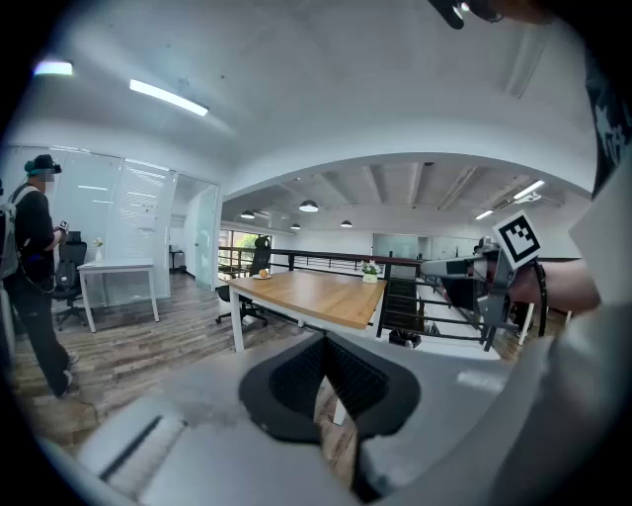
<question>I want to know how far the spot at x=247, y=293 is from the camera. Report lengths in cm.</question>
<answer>82.9 centimetres</answer>
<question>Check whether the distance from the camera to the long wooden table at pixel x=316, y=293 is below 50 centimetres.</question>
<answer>No</answer>
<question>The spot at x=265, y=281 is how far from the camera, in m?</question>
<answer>1.065 metres</answer>
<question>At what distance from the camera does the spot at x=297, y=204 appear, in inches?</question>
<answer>263.4 inches</answer>
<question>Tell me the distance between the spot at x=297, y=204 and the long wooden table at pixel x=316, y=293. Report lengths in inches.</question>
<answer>254.4 inches</answer>
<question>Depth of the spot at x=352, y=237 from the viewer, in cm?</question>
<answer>691.6 centimetres</answer>
